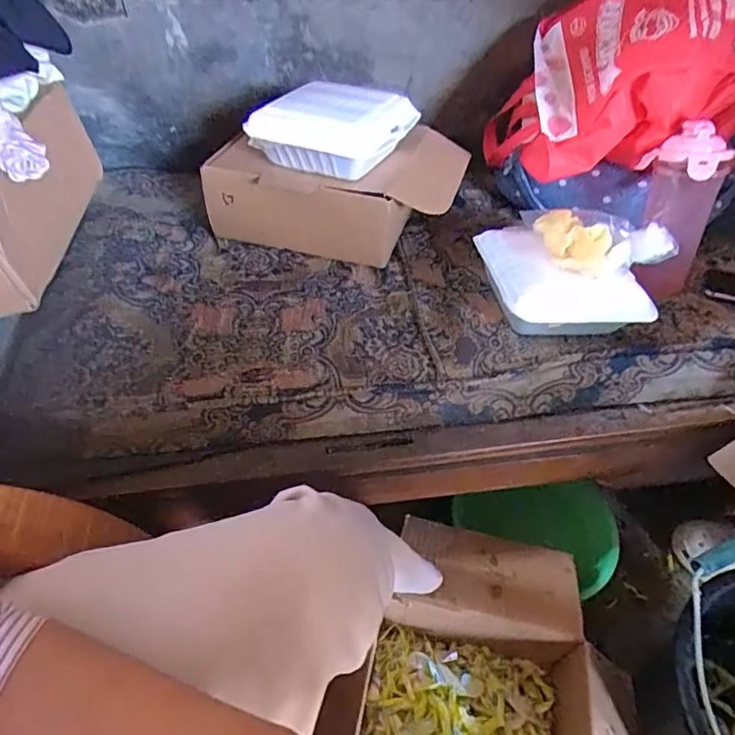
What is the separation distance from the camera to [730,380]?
63.0 cm

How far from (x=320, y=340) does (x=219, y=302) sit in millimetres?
137

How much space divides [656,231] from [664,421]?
0.22 meters

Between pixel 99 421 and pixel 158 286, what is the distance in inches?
7.78

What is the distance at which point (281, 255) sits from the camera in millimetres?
719

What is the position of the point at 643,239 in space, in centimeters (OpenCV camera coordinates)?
(31.7, -14.8, 59.6)

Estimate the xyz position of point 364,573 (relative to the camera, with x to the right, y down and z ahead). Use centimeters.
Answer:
(-0.2, 14.3, 36.0)

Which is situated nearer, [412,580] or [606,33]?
[412,580]

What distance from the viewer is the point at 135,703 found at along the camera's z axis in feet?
0.88

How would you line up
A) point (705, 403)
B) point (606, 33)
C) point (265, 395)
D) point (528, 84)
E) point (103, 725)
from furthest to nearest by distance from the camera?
point (528, 84) > point (606, 33) > point (705, 403) > point (265, 395) > point (103, 725)

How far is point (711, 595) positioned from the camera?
56.7 cm

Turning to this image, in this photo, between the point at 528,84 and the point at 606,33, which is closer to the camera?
the point at 606,33

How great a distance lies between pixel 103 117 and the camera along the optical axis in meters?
0.81

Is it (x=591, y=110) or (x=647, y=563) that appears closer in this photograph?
(x=591, y=110)

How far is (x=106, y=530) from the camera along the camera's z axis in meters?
0.39

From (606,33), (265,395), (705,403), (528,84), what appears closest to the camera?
(265,395)

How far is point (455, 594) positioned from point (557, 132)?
0.61m

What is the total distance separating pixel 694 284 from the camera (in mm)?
724

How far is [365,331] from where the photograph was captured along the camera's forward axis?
62.2cm

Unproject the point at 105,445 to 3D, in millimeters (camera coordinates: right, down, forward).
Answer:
(-267, 79, 526)

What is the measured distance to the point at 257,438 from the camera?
21.83 inches

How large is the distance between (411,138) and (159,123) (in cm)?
42.0

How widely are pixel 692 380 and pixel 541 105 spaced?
0.41 meters
